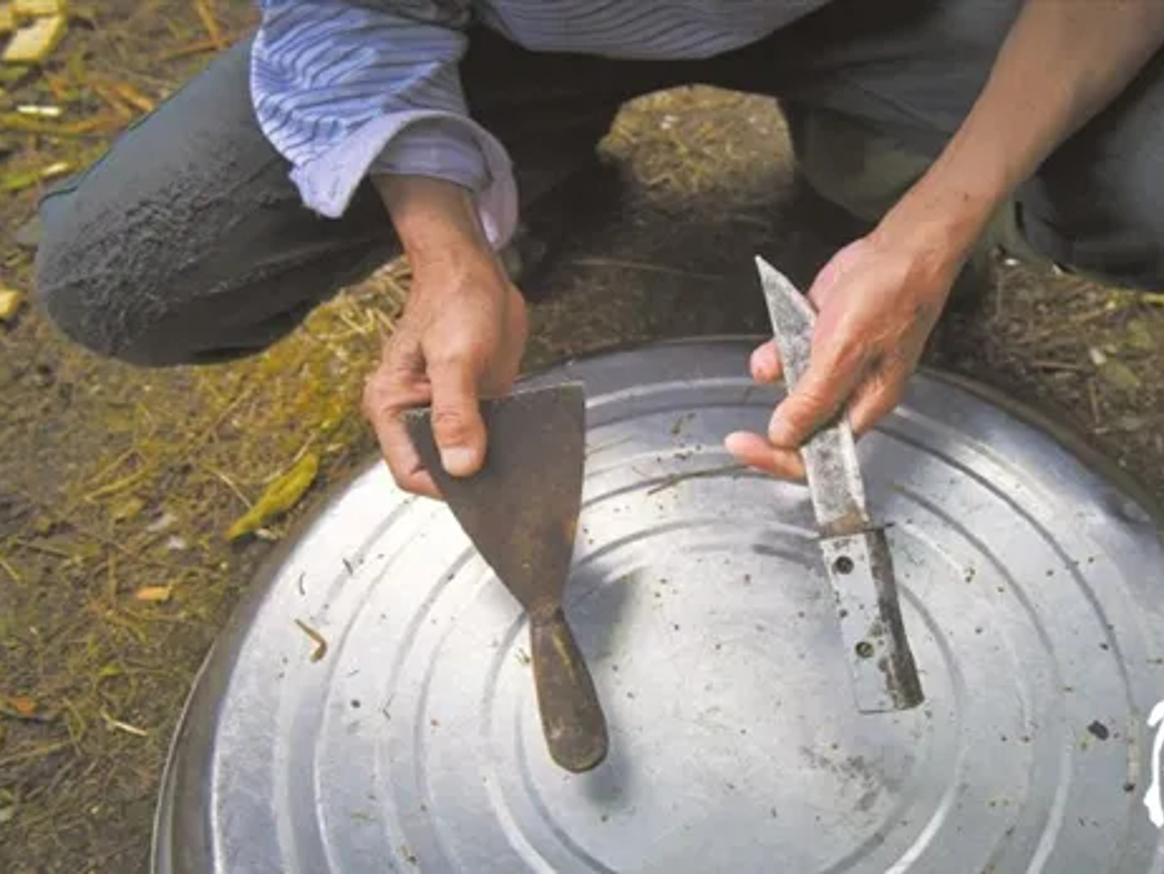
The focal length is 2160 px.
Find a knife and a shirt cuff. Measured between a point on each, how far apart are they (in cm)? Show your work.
Knife: at (847, 530), depth ≈ 107.3 cm
Shirt cuff: at (416, 159), depth ≈ 119.4 cm
Offset across the image ≈ 30.6 cm
Depth offset = 119.4 - 107.3 = 12.1 cm
Straight-line distance = √(offset across the image² + depth offset²) = √(30.6² + 12.1²) = 32.9 cm
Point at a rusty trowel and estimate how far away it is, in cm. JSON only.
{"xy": [535, 545], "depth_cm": 114.7}
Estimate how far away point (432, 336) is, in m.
1.155
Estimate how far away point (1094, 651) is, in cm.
113.9
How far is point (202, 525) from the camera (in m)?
1.453
